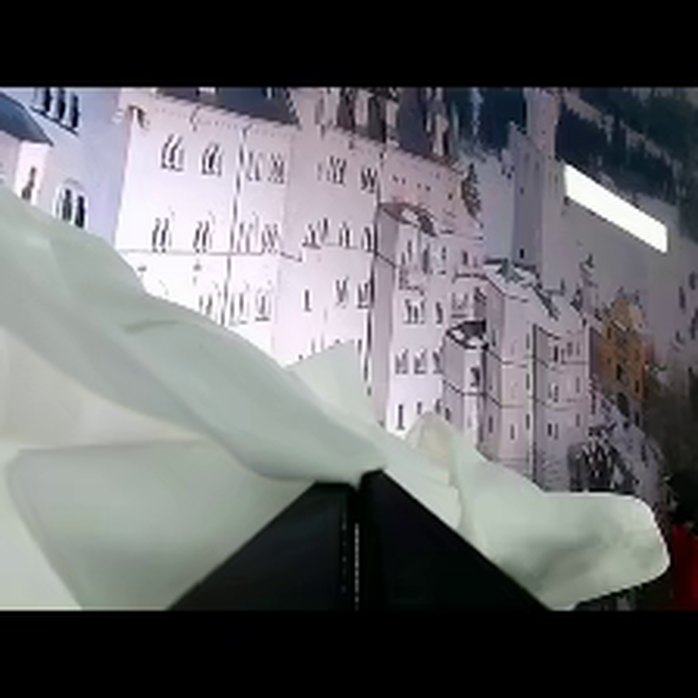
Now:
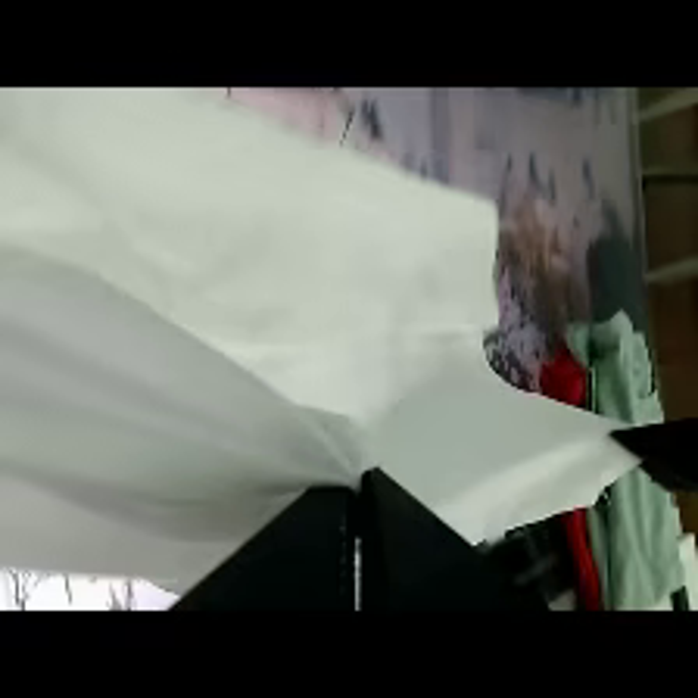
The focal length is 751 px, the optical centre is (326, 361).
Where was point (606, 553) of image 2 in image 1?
out of view
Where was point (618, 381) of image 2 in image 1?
out of view
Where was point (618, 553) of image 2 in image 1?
out of view
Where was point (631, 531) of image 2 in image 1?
out of view
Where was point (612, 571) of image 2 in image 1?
out of view
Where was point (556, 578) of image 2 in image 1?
out of view
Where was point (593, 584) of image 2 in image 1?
out of view
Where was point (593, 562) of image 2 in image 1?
out of view
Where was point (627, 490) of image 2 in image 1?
out of view
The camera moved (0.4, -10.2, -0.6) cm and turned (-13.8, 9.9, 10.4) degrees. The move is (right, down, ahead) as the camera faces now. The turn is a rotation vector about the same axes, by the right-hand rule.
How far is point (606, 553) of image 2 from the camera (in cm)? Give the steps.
Match in image 1: out of view, so can't triangulate
Depth ≈ 76.0 cm
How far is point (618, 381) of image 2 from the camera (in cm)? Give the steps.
Match in image 1: out of view, so can't triangulate
Depth ≈ 75.5 cm
